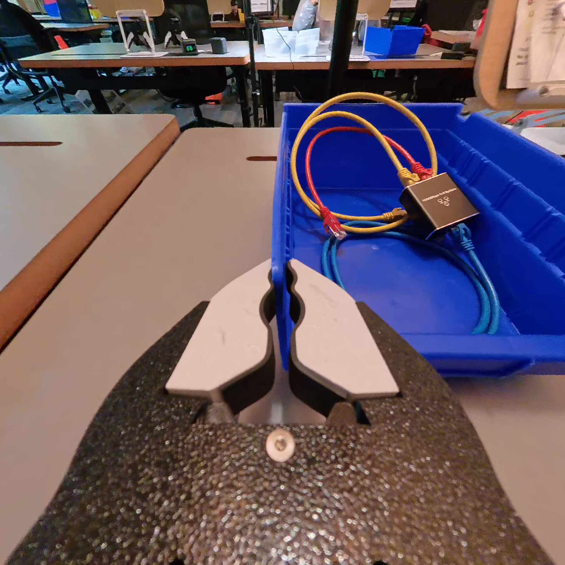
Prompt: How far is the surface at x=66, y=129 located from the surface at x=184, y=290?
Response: The surface at x=66, y=129 and the surface at x=184, y=290 are 49.9 centimetres apart.

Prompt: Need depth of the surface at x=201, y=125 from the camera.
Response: Relative to the camera, the surface at x=201, y=125 sits at a depth of 224.0 centimetres.

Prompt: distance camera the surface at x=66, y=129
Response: From the lens, the surface at x=66, y=129 is about 45.8 centimetres away.

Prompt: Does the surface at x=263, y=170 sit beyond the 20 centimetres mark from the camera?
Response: Yes.

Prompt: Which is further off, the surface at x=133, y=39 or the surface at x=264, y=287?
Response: Seen from the camera, of the surface at x=133, y=39 and the surface at x=264, y=287 the further one is the surface at x=133, y=39.

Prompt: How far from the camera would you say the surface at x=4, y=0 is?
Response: The depth of the surface at x=4, y=0 is 239.6 centimetres.

